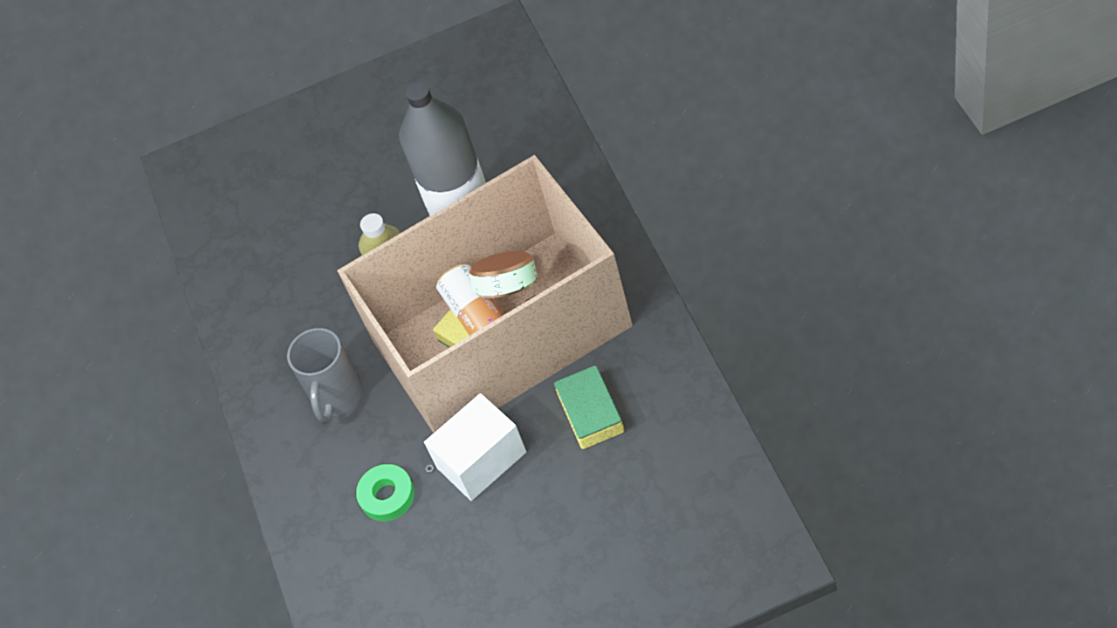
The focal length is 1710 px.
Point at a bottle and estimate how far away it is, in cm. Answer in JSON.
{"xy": [438, 149], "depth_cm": 220.1}
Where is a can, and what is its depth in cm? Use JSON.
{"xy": [503, 274], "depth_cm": 217.7}
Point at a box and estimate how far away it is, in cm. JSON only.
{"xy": [476, 447], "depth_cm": 214.5}
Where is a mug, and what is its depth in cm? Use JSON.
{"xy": [327, 384], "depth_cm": 222.9}
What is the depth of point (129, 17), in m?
3.764
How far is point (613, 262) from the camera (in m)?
2.163
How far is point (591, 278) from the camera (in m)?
2.160
